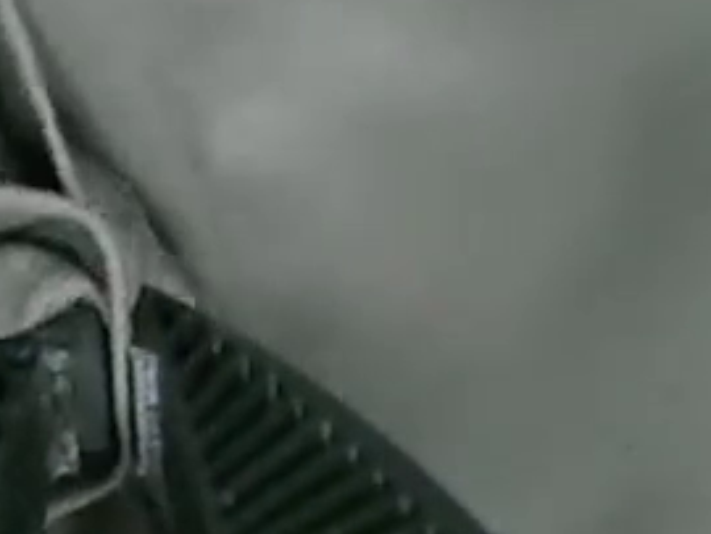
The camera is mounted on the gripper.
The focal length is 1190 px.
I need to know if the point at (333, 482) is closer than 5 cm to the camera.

No.

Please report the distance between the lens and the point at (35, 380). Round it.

In camera coordinates, the point at (35, 380) has a depth of 11 cm.

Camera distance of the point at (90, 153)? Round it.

The camera sees the point at (90, 153) at a depth of 13 cm.

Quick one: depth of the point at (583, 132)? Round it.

The estimated depth of the point at (583, 132) from the camera is 14 cm.

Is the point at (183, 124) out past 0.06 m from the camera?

Yes.

